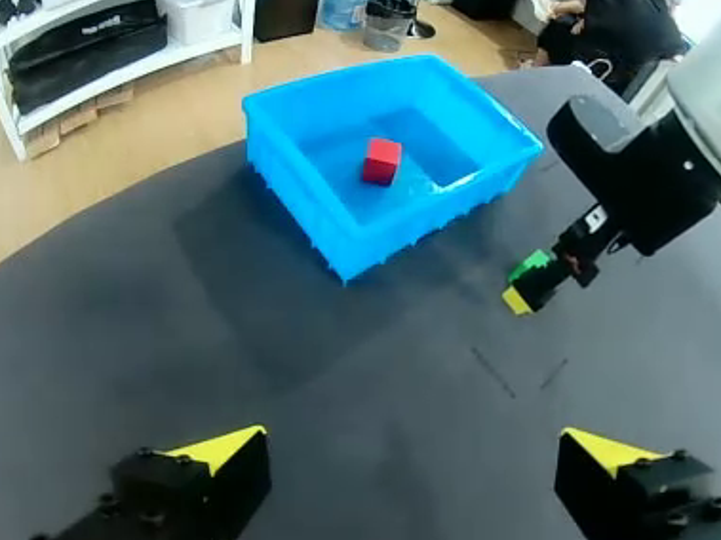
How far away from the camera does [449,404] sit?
269 millimetres

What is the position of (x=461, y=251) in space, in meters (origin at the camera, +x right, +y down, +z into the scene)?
(0.088, -0.016, 0.344)

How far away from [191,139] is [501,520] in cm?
146.3

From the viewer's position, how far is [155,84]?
57.23 inches

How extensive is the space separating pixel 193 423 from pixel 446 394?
7.00 inches

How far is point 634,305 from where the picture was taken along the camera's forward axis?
1.157ft

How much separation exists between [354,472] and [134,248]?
0.242 m

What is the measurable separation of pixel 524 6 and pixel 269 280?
313.3 cm

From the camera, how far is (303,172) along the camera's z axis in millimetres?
266

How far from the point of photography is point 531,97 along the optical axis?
20.88 inches

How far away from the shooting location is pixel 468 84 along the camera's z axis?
37.0 centimetres

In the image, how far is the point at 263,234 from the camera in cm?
32.0

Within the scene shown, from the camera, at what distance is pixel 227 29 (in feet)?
4.820

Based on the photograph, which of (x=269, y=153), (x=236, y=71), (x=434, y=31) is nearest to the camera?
(x=269, y=153)

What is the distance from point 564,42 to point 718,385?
1.847 m

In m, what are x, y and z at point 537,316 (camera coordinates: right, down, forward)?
(0.153, 0.040, 0.323)

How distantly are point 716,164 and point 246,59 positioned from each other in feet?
6.101

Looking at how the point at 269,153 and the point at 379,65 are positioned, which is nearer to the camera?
the point at 269,153

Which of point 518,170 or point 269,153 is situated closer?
point 269,153

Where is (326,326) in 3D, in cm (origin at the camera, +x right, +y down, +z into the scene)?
(-2.5, 4.0, 28.8)

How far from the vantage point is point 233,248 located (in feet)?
1.014

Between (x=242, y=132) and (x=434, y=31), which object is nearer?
(x=242, y=132)

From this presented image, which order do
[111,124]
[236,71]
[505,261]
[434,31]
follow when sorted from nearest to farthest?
[505,261] < [111,124] < [236,71] < [434,31]
